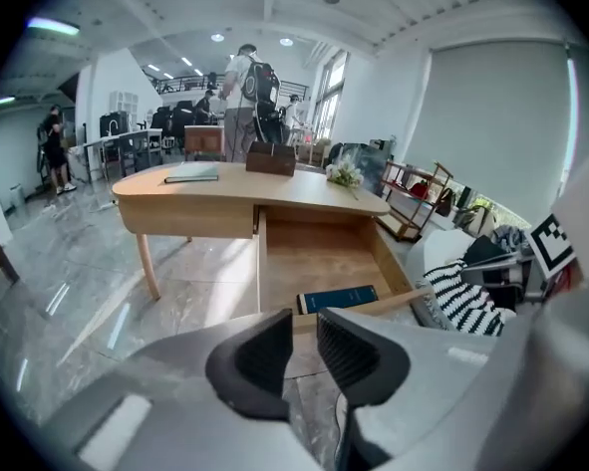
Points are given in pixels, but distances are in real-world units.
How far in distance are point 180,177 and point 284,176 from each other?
348 mm

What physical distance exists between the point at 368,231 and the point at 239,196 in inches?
14.98

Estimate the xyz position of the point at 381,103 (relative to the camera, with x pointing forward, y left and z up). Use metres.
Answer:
(1.635, -1.309, 2.032)

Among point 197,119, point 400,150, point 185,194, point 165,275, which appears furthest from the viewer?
point 197,119

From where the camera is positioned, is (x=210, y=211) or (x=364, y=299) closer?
(x=364, y=299)

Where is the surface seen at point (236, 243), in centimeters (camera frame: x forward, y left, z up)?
(85.3, 33.8, -4.7)

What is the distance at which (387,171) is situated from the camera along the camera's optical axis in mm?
1544

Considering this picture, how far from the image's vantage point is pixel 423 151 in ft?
4.19

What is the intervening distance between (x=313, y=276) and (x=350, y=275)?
0.318ft

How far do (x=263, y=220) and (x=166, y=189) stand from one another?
0.24 meters

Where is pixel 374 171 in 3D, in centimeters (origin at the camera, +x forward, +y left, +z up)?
(160.6, -96.3, 77.5)

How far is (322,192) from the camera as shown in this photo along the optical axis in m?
0.44

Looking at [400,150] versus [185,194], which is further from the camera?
[400,150]

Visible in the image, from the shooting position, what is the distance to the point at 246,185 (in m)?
0.38

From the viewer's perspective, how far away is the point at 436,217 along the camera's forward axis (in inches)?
43.03

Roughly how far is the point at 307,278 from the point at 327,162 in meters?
3.11

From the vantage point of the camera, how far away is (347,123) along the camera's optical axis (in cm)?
257.7

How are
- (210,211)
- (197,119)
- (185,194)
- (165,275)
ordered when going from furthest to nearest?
(197,119) → (165,275) → (210,211) → (185,194)

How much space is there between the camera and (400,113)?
136.5 centimetres

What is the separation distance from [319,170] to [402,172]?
56.41 inches

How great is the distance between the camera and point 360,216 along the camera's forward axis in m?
0.48

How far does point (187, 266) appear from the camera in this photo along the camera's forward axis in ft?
2.12
